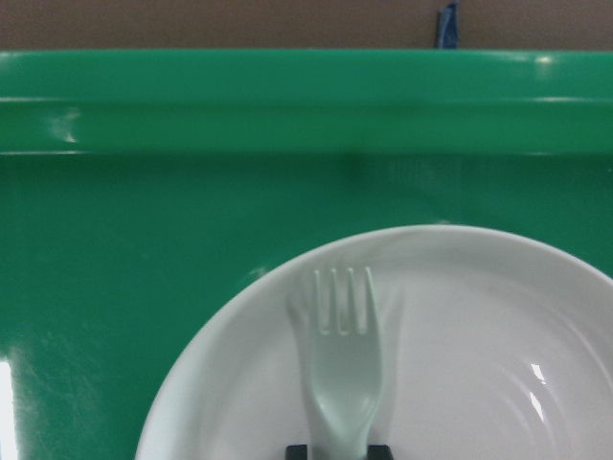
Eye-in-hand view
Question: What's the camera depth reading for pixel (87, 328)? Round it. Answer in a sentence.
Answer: In camera coordinates, pixel (87, 328) has a depth of 15 cm.

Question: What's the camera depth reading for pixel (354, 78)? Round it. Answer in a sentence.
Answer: In camera coordinates, pixel (354, 78) has a depth of 12 cm.

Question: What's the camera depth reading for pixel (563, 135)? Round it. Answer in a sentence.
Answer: In camera coordinates, pixel (563, 135) has a depth of 14 cm.

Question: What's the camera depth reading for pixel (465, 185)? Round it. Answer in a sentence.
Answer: In camera coordinates, pixel (465, 185) has a depth of 15 cm.

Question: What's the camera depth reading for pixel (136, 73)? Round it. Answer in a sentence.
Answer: In camera coordinates, pixel (136, 73) has a depth of 11 cm.

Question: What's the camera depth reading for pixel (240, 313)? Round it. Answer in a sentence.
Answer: In camera coordinates, pixel (240, 313) has a depth of 14 cm.

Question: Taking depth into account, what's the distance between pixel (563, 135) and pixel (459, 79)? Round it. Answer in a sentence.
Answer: The estimated distance from pixel (459, 79) to pixel (563, 135) is 5 cm.

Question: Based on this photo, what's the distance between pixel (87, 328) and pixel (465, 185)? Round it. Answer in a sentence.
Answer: The direct distance between pixel (87, 328) and pixel (465, 185) works out to 14 cm.

